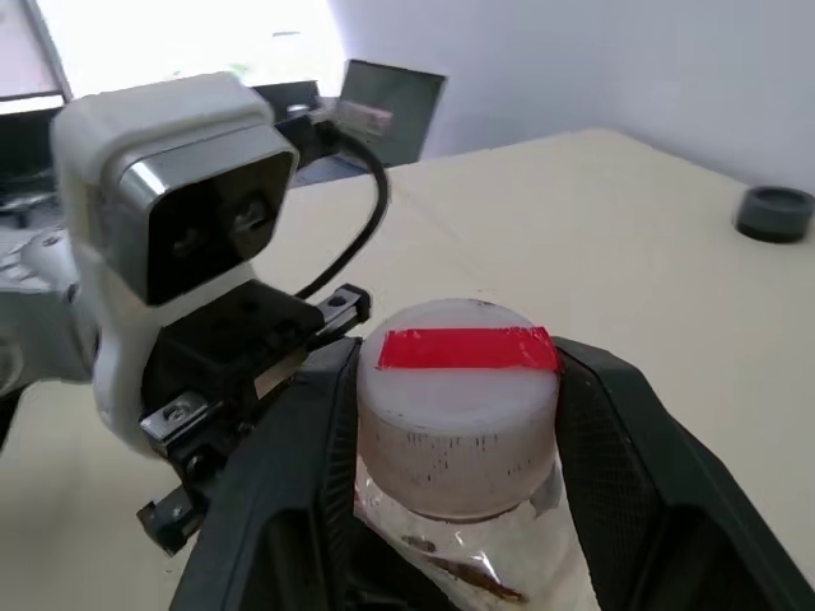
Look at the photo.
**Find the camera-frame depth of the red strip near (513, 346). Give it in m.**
Roughly 0.091m from the viewpoint.

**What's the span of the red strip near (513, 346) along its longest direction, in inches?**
close to 1.2in

